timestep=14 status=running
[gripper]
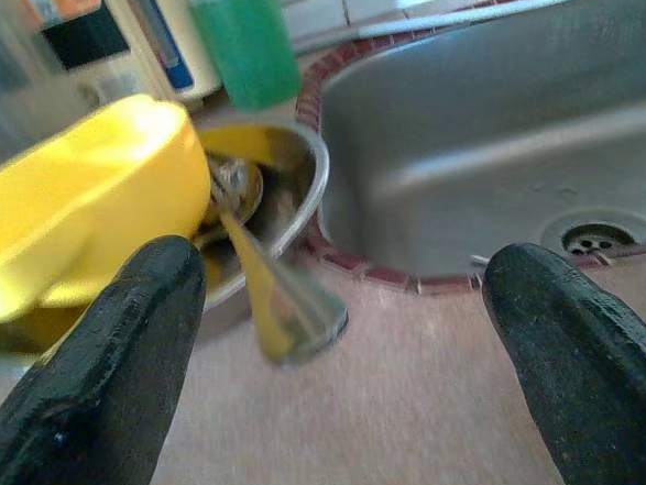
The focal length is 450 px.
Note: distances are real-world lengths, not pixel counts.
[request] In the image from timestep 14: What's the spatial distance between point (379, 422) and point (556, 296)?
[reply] around 0.067 m
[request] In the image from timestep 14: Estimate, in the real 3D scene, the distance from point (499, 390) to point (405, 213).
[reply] around 0.320 m
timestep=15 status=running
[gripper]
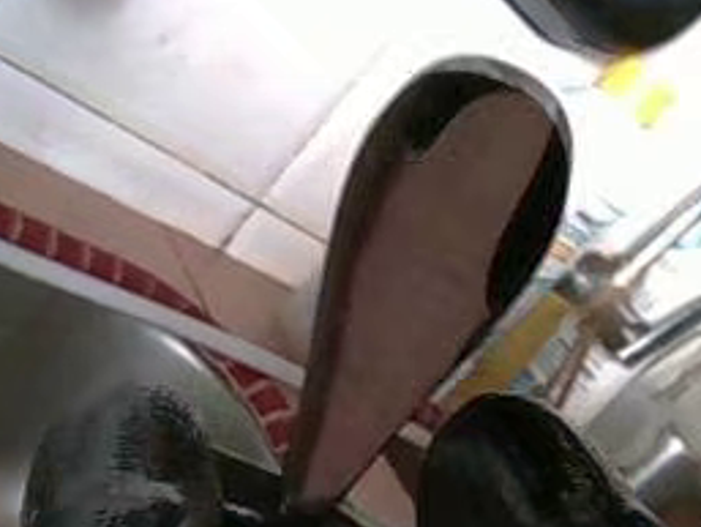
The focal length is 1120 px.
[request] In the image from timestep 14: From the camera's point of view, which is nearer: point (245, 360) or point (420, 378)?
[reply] point (420, 378)
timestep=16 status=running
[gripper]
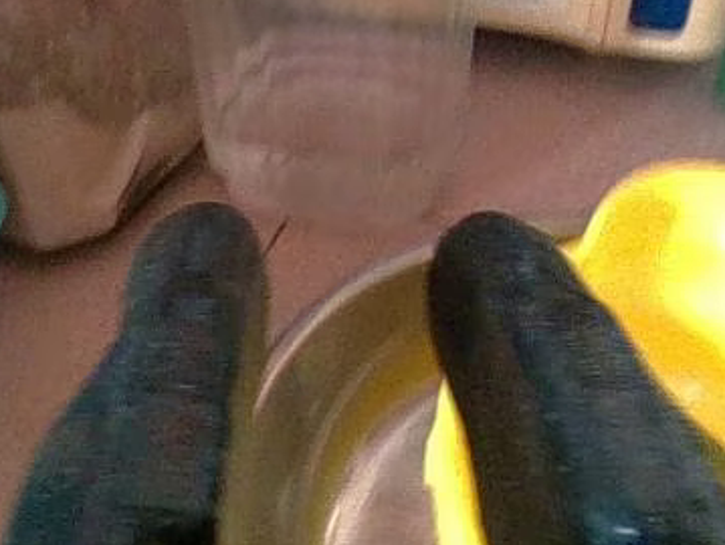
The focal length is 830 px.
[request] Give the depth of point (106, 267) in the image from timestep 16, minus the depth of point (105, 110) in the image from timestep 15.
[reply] -0.300 m
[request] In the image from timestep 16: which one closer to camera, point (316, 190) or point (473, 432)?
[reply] point (473, 432)
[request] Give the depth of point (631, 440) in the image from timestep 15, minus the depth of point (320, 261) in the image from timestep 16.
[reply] 0.532 m
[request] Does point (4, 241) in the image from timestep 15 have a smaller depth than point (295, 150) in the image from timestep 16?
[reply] no
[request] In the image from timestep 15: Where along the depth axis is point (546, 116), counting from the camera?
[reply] around 0.113 m
